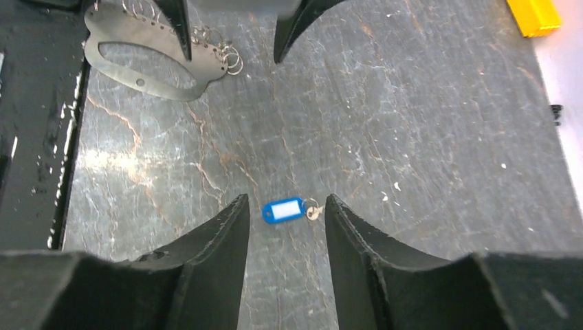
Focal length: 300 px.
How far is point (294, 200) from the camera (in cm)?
32.3
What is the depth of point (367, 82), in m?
0.402
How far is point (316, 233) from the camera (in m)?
0.325
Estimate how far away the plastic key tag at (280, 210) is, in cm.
32.9
